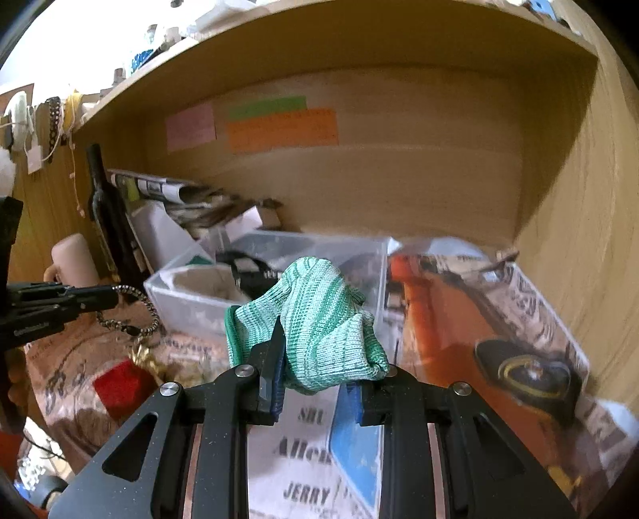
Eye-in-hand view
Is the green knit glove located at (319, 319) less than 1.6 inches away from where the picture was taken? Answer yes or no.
No
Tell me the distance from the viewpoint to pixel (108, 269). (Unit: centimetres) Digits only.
35.3
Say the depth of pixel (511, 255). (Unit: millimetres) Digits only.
316
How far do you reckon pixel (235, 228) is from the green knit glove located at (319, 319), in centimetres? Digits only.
33.6
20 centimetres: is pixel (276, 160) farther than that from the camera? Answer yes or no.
Yes
